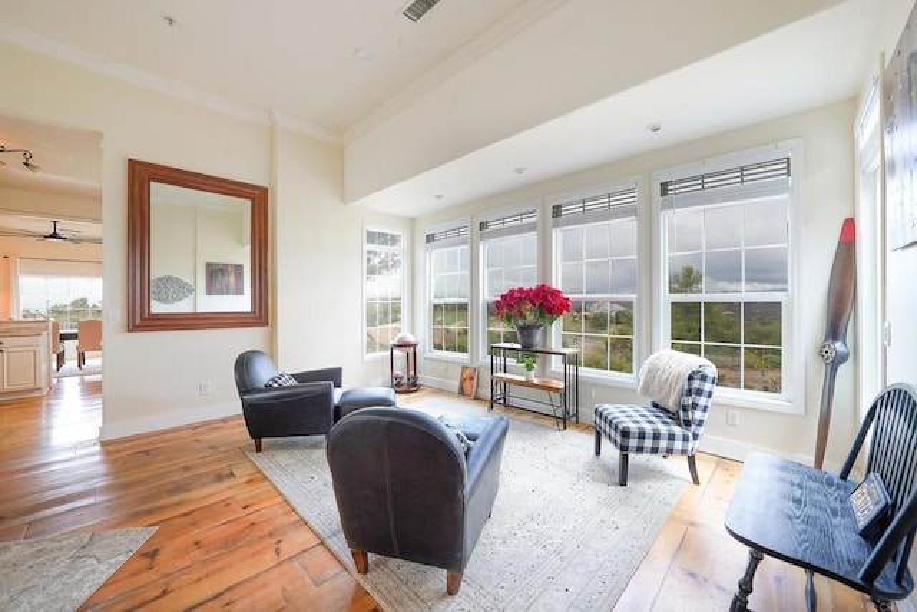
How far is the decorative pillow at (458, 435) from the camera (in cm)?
170.7
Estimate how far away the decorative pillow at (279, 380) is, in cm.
316.9
